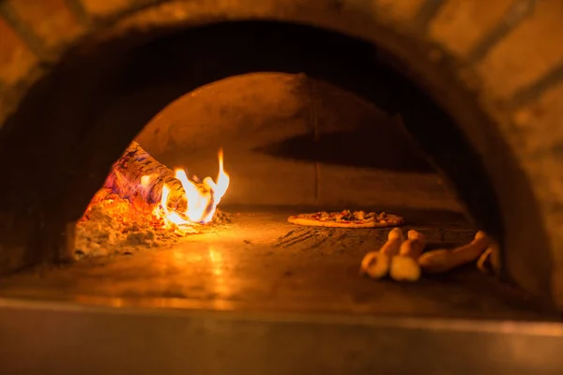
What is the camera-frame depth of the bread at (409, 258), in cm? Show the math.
Opposite edges: (412, 229), (403, 281)
Physical size across the view ≈ 14.0 cm
Size in the image = sqrt((412 - 403)^2 + (281 - 229)^2) = 53 px
Focal length ≈ 470 px
Distance from the camera = focal length * physical size / size in the image = 470 * 14.0 / 53 = 124.2 cm
